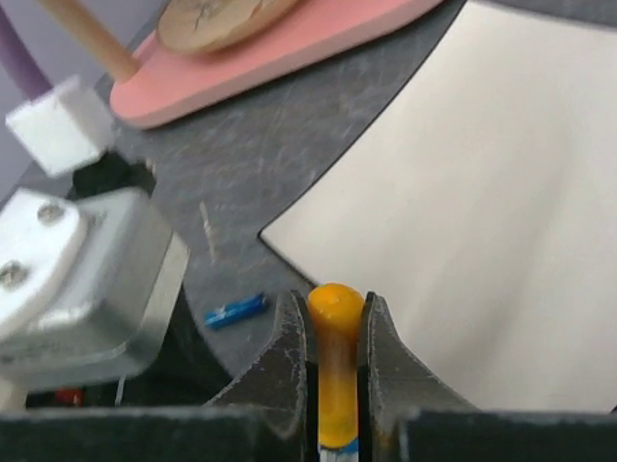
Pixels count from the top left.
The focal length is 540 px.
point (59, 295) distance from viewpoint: 5 inches.
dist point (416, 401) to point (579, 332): 6 inches.
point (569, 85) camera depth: 11 inches.
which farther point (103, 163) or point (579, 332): Point (579, 332).
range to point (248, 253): 14 inches.
